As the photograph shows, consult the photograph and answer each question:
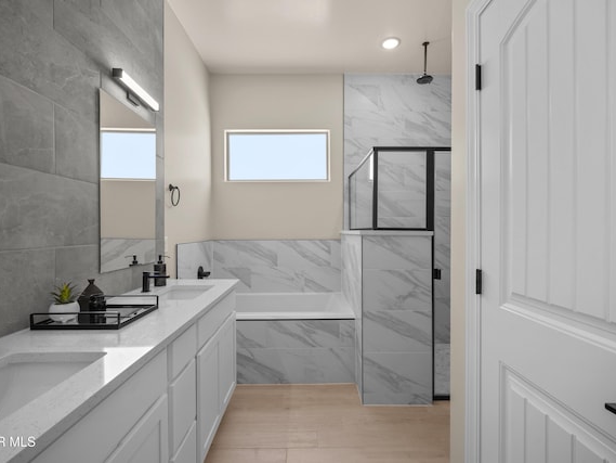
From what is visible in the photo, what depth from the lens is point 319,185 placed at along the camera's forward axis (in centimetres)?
436

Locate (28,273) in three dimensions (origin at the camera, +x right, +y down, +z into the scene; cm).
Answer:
(-106, 16, 139)

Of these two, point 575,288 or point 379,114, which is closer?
point 575,288

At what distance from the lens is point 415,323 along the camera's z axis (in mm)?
2873

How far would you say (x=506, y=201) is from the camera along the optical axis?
1.23 m

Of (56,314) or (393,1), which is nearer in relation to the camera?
(56,314)

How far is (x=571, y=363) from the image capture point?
93cm

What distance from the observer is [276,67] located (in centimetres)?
414

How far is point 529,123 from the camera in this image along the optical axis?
109cm

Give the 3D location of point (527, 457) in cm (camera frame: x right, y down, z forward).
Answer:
(66, 68, 111)

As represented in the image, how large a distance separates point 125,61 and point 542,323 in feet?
8.11

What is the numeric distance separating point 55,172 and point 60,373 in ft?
2.86

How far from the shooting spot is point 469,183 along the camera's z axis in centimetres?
145

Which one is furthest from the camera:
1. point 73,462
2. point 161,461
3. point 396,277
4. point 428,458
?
point 396,277

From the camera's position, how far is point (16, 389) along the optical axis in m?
1.06

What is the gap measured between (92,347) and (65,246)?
2.23 feet

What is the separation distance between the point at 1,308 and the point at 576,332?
69.0 inches

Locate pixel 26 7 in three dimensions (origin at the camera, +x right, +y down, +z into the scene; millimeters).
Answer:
(-1047, -834, 1364)

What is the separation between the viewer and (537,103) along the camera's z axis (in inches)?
41.6

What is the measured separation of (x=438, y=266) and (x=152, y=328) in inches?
102

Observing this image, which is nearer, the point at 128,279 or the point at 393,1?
the point at 128,279

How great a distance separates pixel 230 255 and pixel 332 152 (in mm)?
1713

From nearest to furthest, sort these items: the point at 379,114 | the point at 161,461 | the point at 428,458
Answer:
the point at 161,461, the point at 428,458, the point at 379,114
